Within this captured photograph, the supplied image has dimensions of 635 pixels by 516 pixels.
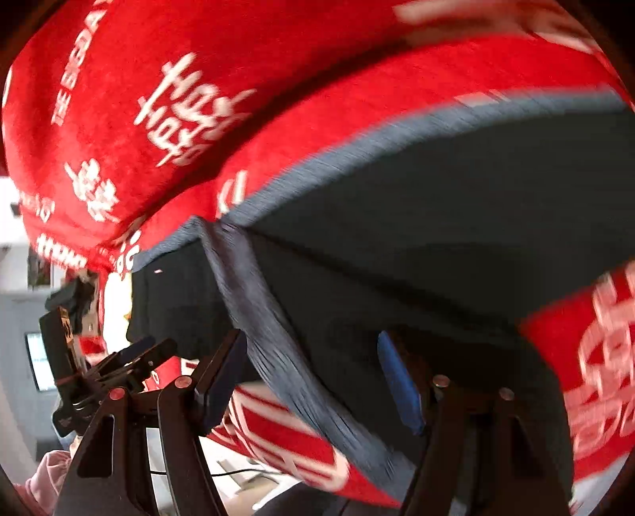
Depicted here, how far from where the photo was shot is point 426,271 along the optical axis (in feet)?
0.481

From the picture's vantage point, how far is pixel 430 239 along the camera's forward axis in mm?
147

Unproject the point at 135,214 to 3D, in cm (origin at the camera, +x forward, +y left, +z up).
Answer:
(41.2, 38.0, 11.7)

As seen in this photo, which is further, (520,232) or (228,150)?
(228,150)

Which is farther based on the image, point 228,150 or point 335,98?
point 228,150

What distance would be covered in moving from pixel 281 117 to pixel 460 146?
8.16 inches

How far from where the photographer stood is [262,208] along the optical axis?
0.748 ft

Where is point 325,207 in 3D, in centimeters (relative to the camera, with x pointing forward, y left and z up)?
(19.1, -1.0, 4.9)

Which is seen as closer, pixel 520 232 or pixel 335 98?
pixel 520 232

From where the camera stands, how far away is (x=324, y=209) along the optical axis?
19.1cm

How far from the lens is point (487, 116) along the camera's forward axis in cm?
12.3

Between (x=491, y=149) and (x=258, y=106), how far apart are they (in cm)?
23.6

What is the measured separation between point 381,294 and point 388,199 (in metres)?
0.068

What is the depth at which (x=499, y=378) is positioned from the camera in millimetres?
113

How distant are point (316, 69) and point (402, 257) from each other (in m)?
0.198

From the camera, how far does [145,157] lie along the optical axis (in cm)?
27.2

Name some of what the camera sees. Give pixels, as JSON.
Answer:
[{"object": "grey band", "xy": [278, 334]}, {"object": "pink cloth", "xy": [46, 472]}, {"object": "lit screen", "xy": [40, 359]}]

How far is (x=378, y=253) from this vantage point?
0.544ft
